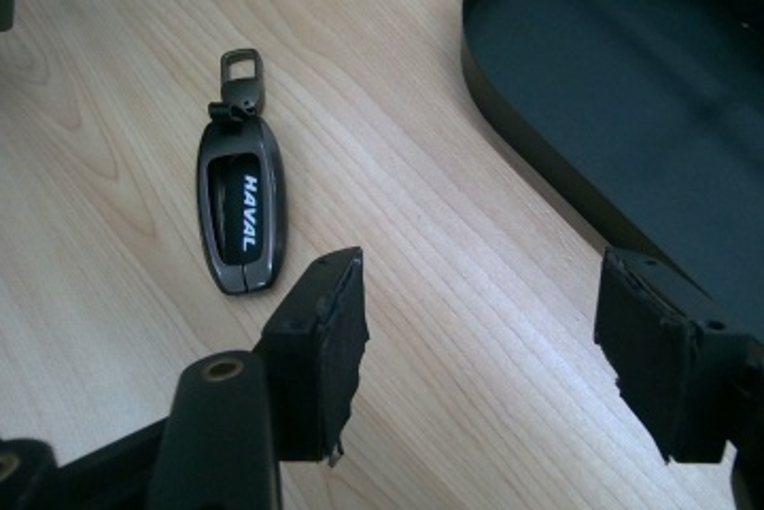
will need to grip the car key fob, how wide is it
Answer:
38 mm
